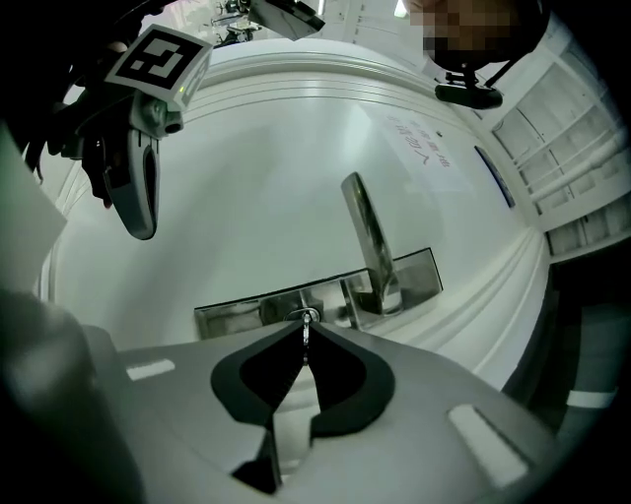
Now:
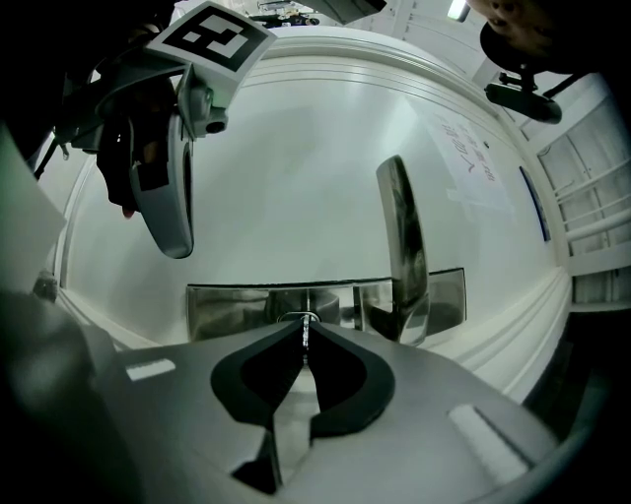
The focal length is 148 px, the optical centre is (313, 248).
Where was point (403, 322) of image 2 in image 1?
[382, 296]
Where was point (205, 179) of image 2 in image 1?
[187, 208]
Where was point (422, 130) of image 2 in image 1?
[376, 134]
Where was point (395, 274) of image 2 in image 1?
[369, 264]
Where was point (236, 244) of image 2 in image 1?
[229, 264]
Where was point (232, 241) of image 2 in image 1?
[225, 262]
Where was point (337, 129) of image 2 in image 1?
[301, 146]
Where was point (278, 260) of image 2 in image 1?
[270, 271]
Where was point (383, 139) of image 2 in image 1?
[341, 149]
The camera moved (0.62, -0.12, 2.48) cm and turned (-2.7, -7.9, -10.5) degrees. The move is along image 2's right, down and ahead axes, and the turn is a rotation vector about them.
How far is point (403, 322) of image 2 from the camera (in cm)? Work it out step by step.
In image 1: (382, 296)
Lens distortion: too large to triangulate
Estimated depth ≈ 7.7 cm
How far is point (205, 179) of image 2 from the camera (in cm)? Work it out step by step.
In image 1: (187, 208)
Lens distortion: too large to triangulate
Estimated depth ≈ 16.8 cm
